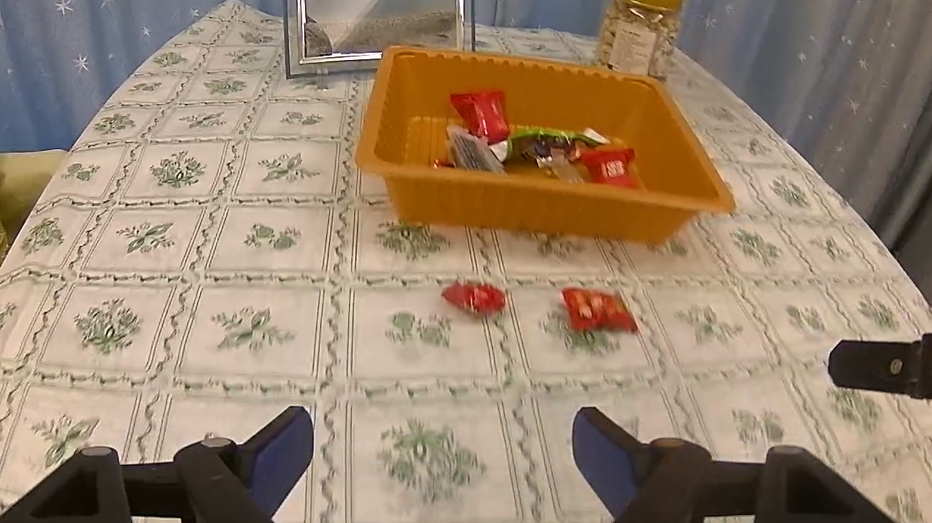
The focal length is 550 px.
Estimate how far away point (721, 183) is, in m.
0.372
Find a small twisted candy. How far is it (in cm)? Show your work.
Position in the image: (474, 298)
Edges: (442, 293), (505, 303)
Apparent size = √((505 - 442)² + (303 - 293)²) = 64 px
Actual size ≈ 3.9 cm
Distance from the camera = focal length · actual size / apparent size = 550 · 3.9 / 64 = 33.5 cm
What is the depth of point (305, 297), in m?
0.336
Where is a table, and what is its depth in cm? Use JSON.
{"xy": [239, 260], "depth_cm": 35.3}
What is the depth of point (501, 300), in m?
0.329
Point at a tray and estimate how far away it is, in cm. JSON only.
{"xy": [536, 209], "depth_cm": 37.7}
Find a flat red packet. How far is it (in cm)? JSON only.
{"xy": [598, 309], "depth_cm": 33.1}
